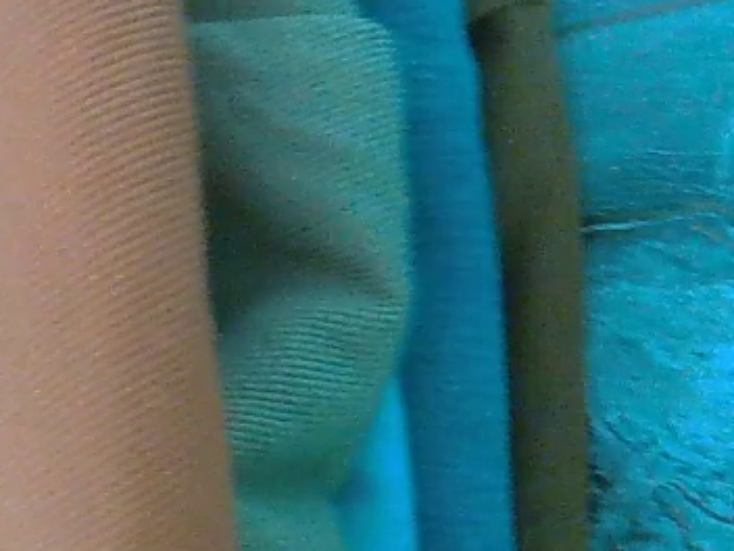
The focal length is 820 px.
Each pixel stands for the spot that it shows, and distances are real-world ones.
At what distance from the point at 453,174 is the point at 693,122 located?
0.178 ft

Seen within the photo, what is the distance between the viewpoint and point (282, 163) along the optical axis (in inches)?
4.67

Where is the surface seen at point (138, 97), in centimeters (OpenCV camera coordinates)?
(-2.7, -2.1, 9.4)

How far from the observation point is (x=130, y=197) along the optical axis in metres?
0.09

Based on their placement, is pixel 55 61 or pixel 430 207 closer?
pixel 55 61

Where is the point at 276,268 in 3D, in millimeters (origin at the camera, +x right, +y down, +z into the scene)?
(-14, -1, 121)

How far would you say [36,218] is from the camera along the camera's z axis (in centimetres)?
9.5

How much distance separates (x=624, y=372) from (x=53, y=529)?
12.5 centimetres

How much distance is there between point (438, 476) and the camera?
14.7 cm

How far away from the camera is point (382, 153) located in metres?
0.13

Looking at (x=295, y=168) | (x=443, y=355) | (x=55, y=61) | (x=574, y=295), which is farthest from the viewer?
(x=574, y=295)

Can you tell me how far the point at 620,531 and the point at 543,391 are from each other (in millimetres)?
34

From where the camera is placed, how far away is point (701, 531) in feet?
0.55

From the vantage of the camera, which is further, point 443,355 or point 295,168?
point 443,355

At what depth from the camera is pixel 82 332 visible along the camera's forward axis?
3.63 inches

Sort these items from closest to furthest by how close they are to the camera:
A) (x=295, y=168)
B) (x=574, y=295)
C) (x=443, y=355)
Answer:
(x=295, y=168), (x=443, y=355), (x=574, y=295)

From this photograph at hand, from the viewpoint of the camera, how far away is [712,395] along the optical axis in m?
0.17

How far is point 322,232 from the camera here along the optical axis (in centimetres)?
11.9

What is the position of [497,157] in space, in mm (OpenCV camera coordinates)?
(27, -25, 177)

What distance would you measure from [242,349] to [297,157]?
0.03 metres

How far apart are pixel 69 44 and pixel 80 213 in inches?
0.78

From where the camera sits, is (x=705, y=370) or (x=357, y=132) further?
(x=705, y=370)
